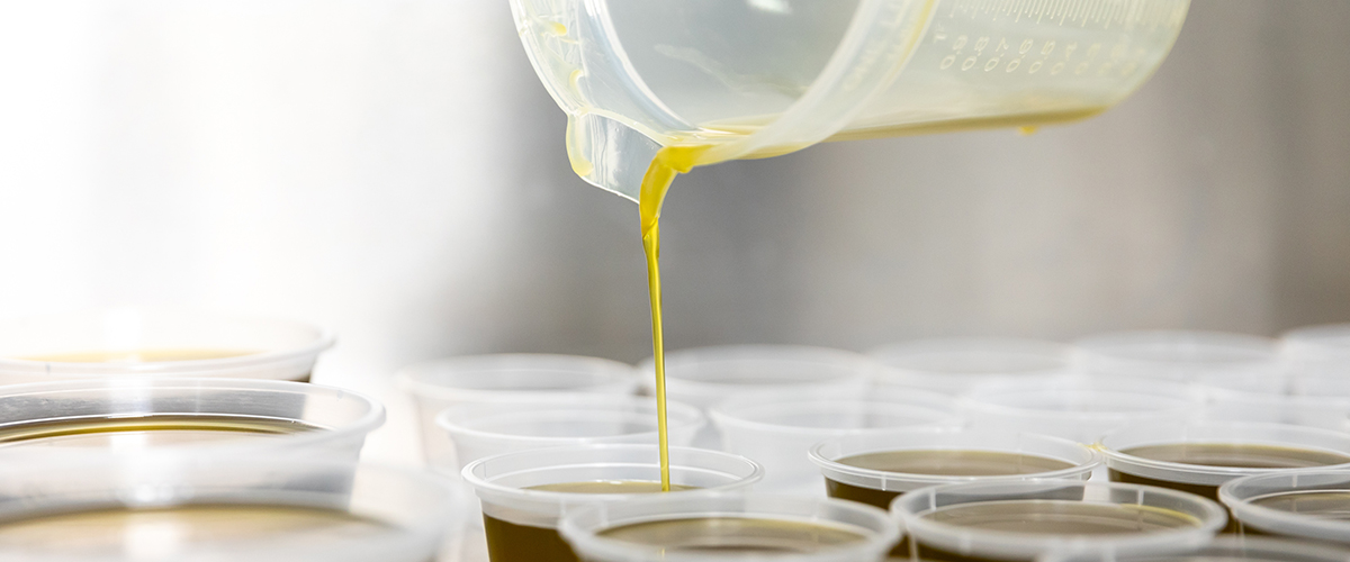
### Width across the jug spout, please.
2 centimeters.

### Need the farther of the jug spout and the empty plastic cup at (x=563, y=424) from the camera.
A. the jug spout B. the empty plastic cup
B.

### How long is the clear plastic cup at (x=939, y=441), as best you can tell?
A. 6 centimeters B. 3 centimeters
A.

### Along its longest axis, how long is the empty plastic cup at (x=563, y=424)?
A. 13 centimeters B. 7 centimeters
B.

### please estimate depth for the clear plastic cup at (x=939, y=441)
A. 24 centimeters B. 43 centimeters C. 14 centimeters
B.

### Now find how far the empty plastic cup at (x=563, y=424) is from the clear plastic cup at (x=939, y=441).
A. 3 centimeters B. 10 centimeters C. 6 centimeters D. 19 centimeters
B.

